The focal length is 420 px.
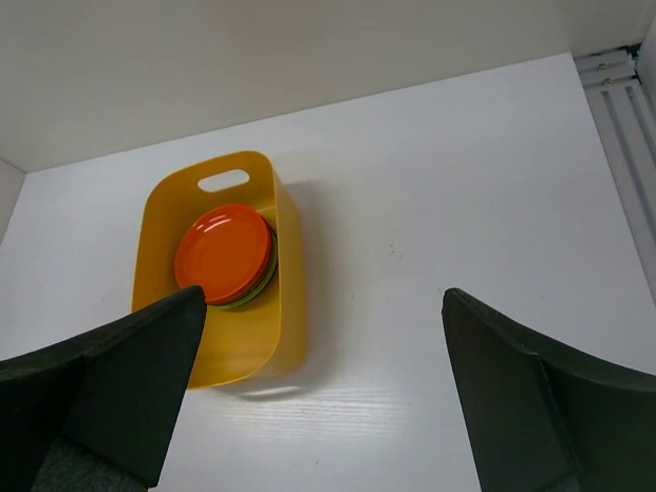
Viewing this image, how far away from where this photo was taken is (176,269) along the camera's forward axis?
1.989ft

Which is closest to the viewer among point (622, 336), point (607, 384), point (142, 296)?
point (607, 384)

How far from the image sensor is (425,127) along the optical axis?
640 millimetres

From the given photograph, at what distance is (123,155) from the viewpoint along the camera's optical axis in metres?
0.846

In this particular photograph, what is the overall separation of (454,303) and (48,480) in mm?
109

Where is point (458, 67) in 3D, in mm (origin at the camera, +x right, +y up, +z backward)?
(205, 281, -640)

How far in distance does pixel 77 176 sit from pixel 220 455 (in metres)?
0.651

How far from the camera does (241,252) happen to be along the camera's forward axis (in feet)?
1.937

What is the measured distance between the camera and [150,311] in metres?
0.115

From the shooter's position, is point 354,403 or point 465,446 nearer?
point 465,446

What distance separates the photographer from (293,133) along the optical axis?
2.367 feet

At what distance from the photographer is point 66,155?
0.866m

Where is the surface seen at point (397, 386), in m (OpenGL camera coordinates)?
(0.085, -0.172, -0.505)

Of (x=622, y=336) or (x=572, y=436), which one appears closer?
(x=572, y=436)

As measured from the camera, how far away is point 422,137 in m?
0.633

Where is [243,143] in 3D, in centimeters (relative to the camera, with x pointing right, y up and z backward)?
(-15.2, 18.6, -75.0)

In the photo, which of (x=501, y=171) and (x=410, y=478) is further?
(x=501, y=171)

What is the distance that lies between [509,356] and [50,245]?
922 mm

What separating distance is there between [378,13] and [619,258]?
0.441 m

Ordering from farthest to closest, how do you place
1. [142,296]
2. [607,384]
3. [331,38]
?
[331,38]
[142,296]
[607,384]

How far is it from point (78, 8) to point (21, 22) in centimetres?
9.3

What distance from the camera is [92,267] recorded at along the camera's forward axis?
748 millimetres

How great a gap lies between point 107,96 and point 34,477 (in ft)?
2.555
